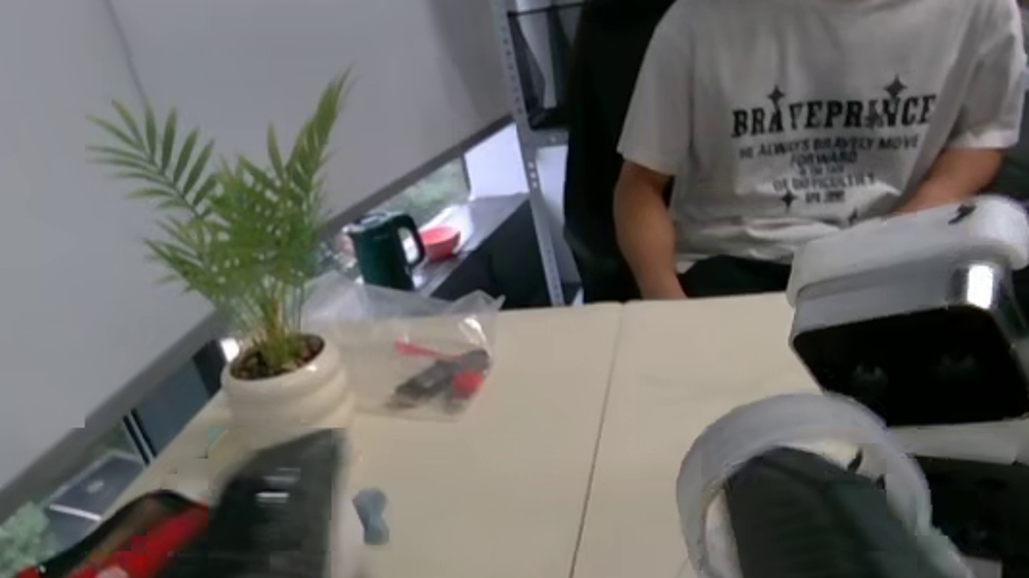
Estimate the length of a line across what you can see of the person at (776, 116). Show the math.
Real size ≈ 51.7 cm
Opposite edges: (629, 116), (1020, 116)
Size in pixels = 1020 − 629 = 391 px
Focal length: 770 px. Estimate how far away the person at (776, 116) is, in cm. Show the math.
Depth = focal length × real size ÷ size in pixels = 770 × 51.7 ÷ 391 = 101.8 cm
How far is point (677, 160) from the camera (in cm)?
109.4
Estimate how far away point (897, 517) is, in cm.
7.5
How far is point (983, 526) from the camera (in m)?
0.17
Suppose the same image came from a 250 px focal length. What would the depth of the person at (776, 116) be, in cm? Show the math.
Depth = focal length × real size ÷ size in pixels = 250 × 51.7 ÷ 391 = 33.1 cm
